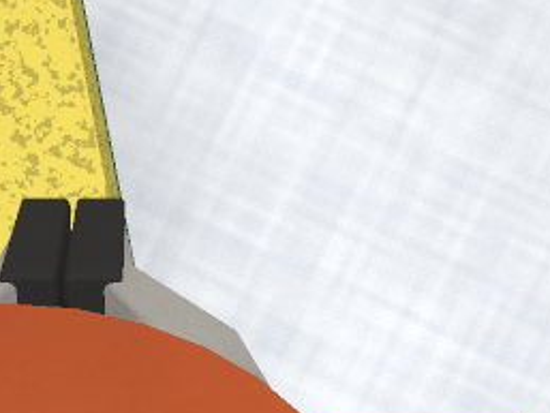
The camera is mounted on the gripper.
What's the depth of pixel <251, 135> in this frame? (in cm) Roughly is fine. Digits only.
20

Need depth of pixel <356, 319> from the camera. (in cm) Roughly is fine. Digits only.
21

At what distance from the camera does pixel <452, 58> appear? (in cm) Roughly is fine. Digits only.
21

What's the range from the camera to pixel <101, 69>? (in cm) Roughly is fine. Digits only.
20

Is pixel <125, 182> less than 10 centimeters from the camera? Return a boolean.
False

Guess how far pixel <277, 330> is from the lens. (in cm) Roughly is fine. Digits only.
21

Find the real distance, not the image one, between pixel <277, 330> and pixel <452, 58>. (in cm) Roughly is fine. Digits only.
9

